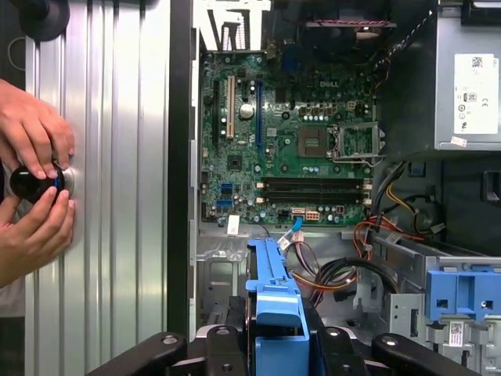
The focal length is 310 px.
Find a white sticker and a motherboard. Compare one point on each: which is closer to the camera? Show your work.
White sticker: at (475, 70), depth ~ 29.9 cm
Motherboard: at (291, 140), depth ~ 44.3 cm
Compare the depths: 29.9 < 44.3
Closer: white sticker
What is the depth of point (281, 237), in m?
0.448
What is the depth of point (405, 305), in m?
0.301
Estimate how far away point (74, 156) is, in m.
0.462
